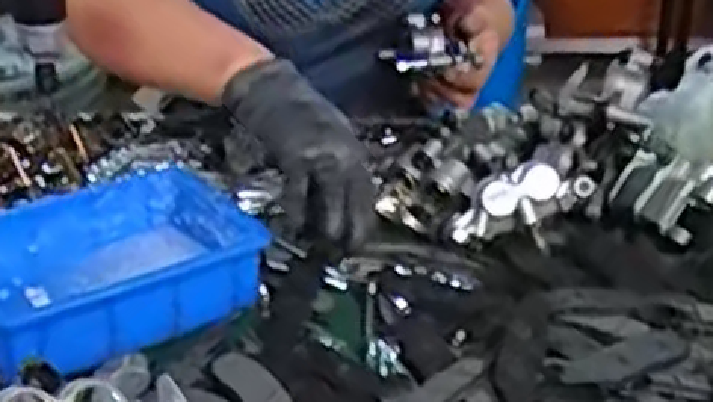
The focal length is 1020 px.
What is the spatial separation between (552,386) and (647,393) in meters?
0.055

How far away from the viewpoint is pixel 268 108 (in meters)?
0.773

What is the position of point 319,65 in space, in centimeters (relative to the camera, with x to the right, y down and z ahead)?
(-3.6, -13.2, 99.7)

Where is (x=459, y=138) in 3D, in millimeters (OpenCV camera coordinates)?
(84, -51, 844)

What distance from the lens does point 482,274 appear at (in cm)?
72.8

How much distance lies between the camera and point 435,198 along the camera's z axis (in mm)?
821

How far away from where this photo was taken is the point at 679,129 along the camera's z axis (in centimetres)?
87.9

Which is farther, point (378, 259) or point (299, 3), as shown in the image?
point (299, 3)

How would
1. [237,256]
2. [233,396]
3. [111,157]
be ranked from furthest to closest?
[111,157] > [237,256] > [233,396]

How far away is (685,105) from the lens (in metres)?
0.884

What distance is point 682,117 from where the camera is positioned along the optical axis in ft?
2.890

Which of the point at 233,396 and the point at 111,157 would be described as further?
the point at 111,157

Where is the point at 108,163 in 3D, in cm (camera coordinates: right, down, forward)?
(-23.2, -3.5, 94.3)

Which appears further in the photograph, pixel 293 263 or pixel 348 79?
pixel 348 79

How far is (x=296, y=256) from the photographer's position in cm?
75.7

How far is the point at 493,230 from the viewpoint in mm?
753

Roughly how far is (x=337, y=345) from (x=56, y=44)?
0.331 metres

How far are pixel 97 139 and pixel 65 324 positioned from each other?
1.385 ft

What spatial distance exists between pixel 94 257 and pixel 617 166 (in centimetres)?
40.9

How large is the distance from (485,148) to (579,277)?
17.6 cm

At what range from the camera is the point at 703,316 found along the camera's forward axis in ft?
2.153

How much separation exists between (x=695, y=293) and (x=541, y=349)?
0.135 meters

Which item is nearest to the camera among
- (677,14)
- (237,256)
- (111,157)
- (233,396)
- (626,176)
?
(233,396)
